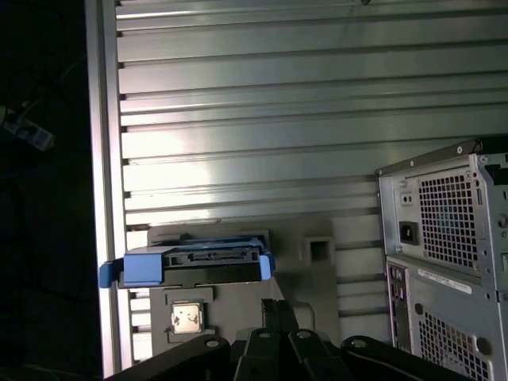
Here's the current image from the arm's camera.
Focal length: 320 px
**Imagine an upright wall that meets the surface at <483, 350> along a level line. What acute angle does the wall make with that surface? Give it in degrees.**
1

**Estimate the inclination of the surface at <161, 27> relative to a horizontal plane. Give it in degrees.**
0

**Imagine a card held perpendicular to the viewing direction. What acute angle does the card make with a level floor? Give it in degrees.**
4

